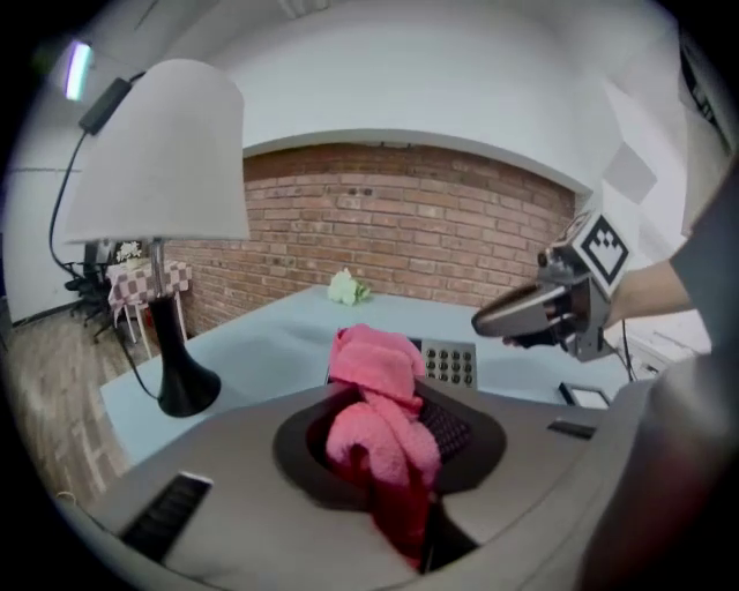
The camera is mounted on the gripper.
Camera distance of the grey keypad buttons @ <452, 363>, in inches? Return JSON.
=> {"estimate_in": 6.4}
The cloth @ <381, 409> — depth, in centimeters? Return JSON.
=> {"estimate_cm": 7.2}
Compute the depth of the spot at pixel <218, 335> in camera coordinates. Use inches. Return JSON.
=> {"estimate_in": 11.0}
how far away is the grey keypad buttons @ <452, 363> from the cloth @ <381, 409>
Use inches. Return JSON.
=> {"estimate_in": 4.6}
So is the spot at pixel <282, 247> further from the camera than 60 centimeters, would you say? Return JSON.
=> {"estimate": true}
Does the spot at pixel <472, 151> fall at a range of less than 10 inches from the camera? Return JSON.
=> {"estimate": false}
